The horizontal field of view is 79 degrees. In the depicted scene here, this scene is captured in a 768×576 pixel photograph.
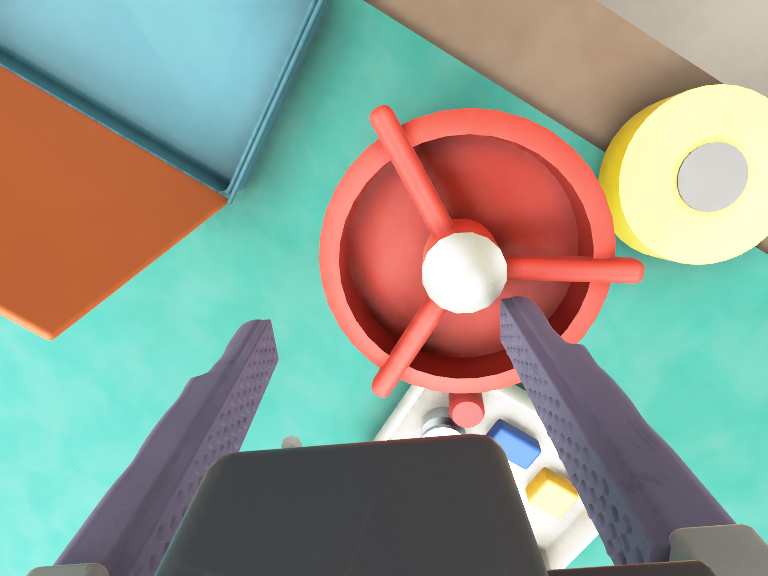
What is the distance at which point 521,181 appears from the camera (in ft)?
0.558

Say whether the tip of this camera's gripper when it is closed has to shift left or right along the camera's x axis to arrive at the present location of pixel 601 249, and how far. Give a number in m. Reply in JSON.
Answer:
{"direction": "right", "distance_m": 0.072}

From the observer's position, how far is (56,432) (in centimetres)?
42.2

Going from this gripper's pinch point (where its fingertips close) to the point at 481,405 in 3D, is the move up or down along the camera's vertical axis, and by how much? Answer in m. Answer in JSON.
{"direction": "down", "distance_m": 0.070}

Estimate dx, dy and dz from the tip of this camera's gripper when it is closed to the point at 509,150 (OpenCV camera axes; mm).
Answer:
(44, -64, -1)

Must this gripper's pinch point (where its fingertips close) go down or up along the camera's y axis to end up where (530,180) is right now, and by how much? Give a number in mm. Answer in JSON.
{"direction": "up", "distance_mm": 54}

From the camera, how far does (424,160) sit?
0.171 m

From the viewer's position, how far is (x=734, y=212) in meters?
0.277

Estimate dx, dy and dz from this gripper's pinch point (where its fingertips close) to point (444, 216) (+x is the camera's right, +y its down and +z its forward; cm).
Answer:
(1.9, -3.9, -1.2)

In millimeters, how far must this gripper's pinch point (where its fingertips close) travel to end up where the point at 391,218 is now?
43

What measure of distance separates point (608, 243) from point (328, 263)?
9.6cm

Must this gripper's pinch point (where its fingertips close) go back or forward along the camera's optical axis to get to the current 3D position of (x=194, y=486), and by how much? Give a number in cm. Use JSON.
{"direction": "back", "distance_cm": 7.1}

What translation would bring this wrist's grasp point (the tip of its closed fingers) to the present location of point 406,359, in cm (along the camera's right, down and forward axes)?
(0.7, 1.1, 0.4)

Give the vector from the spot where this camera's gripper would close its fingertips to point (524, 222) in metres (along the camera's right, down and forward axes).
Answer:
(0.052, -0.039, 0.006)

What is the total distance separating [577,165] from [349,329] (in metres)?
0.097

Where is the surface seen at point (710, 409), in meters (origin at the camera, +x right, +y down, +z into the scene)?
(0.245, 0.091, 0.349)

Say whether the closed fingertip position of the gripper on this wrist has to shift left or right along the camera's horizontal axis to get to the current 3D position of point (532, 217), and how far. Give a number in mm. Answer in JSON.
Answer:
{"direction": "right", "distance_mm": 54}

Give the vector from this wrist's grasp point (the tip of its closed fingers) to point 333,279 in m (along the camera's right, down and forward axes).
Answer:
(-0.019, -0.018, 0.002)

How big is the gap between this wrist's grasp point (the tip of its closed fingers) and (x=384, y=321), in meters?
0.024

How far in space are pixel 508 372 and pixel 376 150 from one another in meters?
0.093
